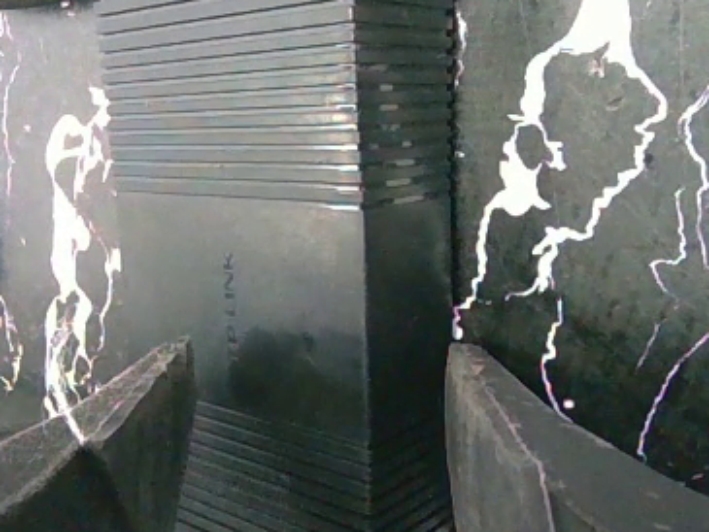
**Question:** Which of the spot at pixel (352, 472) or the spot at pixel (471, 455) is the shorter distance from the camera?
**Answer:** The spot at pixel (471, 455)

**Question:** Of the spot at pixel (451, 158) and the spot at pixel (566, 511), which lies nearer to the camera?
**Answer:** The spot at pixel (566, 511)

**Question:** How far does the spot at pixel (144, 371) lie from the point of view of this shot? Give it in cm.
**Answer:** ~12.6cm

